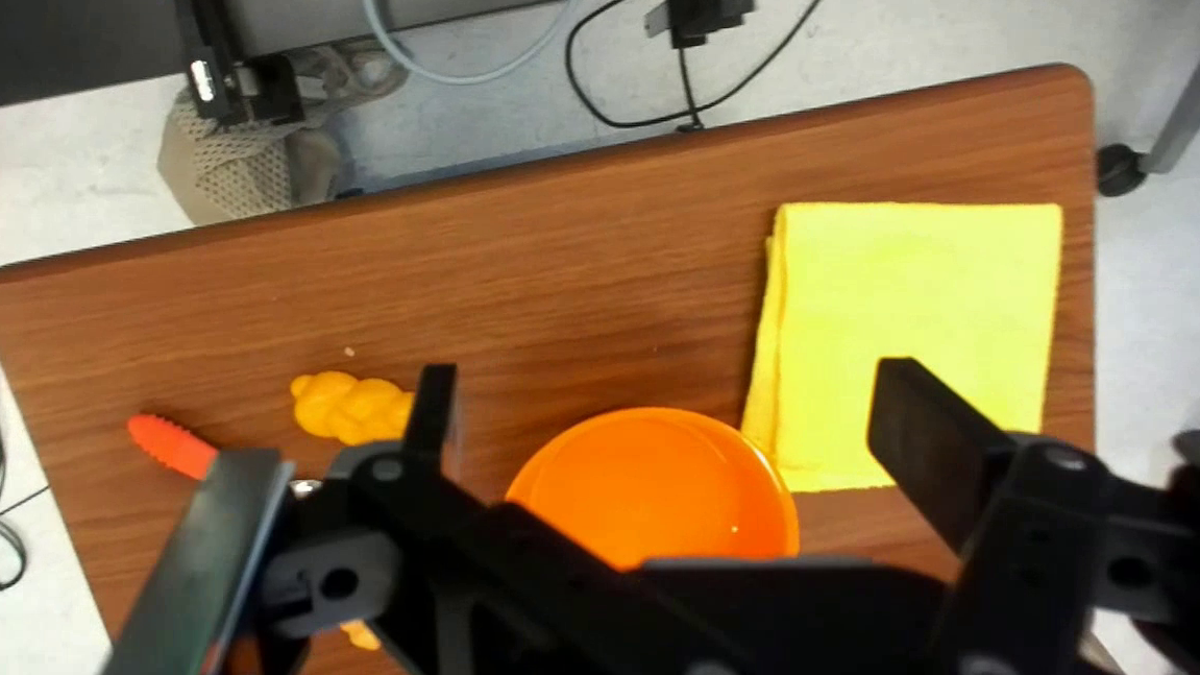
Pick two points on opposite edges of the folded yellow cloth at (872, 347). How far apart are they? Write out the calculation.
True span ≈ 15.4 cm
Opposite edges: (754, 347), (1051, 349)
Span in the image = √((1051 - 754)² + (349 - 347)²) = 297 px
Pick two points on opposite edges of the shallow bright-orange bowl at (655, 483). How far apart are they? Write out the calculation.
True span ≈ 14.2 cm
Opposite edges: (503, 497), (780, 477)
Span in the image = √((780 - 503)² + (497 - 477)²) = 278 px
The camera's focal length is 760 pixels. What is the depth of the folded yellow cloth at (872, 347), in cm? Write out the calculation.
Depth = focal length · true span / span in the image = 760 · 15.4 / 297 = 39.4 cm
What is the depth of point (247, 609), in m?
0.087
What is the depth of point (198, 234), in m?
0.408
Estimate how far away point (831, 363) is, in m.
0.409
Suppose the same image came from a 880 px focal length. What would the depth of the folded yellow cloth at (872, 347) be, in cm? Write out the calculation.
Depth = focal length · true span / span in the image = 880 · 15.4 / 297 = 45.6 cm
